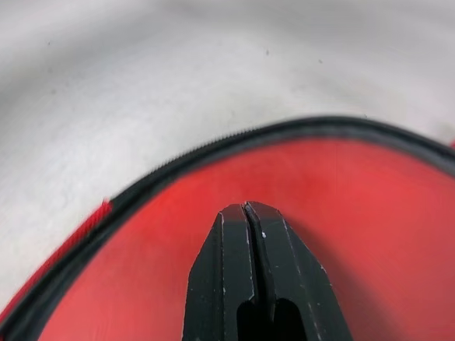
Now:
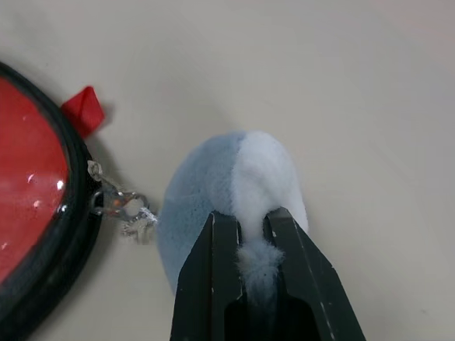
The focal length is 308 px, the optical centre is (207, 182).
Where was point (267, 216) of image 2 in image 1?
on the gripper
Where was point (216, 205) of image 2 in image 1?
moved
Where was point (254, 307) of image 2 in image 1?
on the gripper
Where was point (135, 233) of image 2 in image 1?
out of view
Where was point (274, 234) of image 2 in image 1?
on the gripper
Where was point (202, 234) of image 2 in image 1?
on the gripper
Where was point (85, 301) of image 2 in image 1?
out of view
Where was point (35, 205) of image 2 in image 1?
out of view
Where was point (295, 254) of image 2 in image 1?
on the gripper
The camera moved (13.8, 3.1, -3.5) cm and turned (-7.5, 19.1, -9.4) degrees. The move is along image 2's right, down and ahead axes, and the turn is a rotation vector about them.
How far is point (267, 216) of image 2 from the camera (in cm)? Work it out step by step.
Same point in image 1: it moves with the camera, so can't triangulate
Depth by eye ≈ 8.6 cm
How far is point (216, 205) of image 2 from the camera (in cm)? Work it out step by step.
Same point in image 1: it moved, so can't triangulate
Depth by eye ≈ 9.0 cm
